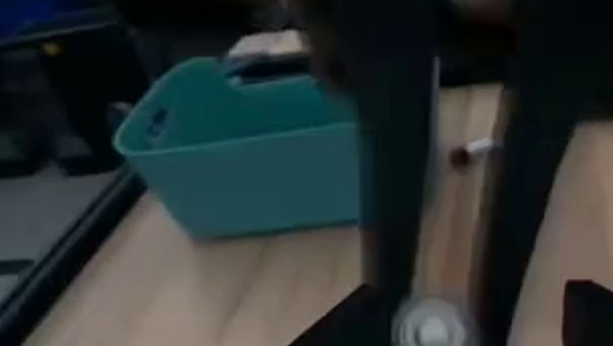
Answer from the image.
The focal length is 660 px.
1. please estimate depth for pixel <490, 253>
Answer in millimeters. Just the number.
110
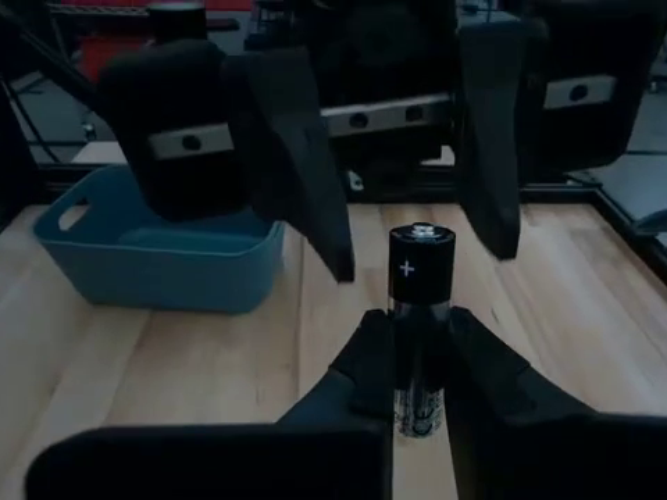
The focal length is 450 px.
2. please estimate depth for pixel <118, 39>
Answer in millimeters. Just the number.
2194
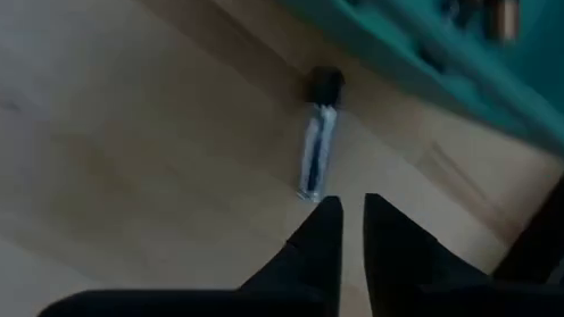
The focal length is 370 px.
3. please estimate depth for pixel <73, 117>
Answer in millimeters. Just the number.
110
